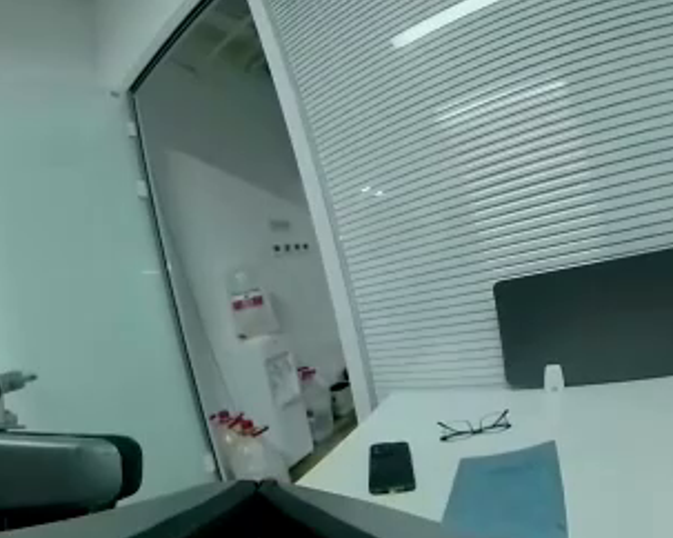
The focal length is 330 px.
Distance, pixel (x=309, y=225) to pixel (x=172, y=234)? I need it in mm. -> around 1358 mm
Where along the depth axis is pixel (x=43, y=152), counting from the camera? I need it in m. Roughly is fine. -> around 1.06 m
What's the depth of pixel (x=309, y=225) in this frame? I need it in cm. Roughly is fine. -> around 291 cm
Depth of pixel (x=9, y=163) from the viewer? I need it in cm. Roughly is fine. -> around 94 cm
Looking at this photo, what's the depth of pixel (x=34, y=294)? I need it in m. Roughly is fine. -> around 0.93 m
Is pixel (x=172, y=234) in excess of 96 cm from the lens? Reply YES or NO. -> YES
